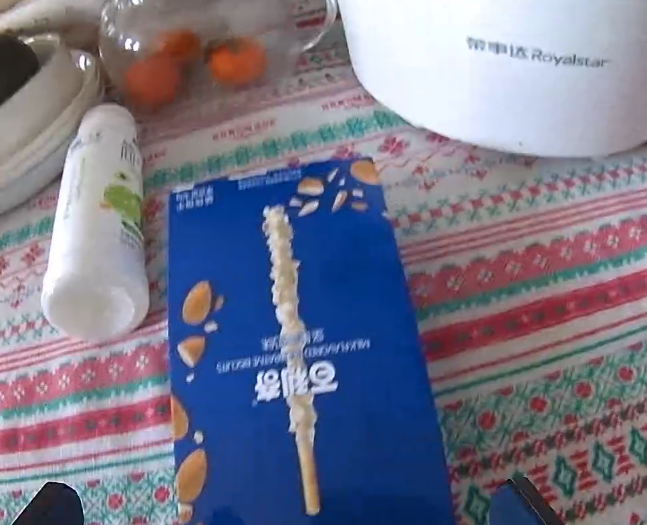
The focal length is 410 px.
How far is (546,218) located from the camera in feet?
0.662

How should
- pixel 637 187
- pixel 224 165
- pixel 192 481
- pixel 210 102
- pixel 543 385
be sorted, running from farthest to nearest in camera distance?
pixel 210 102, pixel 224 165, pixel 637 187, pixel 543 385, pixel 192 481

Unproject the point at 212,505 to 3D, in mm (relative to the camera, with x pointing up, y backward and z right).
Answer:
(-70, -119, -31)

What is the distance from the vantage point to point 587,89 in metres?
0.183

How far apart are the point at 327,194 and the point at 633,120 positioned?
0.568 feet

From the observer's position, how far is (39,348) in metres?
0.202

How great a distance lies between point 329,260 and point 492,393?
2.99 inches

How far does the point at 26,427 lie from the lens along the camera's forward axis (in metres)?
0.175

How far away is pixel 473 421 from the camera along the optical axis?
0.152 meters

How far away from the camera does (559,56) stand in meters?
0.172

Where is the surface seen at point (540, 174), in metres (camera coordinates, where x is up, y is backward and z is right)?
(0.048, -0.220, 0.110)

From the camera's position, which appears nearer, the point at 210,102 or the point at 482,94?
the point at 482,94

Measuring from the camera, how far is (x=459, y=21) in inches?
6.97

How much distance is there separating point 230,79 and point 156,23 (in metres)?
0.067

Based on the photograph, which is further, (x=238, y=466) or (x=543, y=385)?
(x=543, y=385)

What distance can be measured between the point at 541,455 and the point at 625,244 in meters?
0.111

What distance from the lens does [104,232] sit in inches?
7.44

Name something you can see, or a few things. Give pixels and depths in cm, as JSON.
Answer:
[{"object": "white bottle", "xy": [96, 234], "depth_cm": 18.6}, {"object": "blue snack box", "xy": [299, 395], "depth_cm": 13.6}, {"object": "white cooking pot", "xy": [521, 19], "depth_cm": 16.3}]
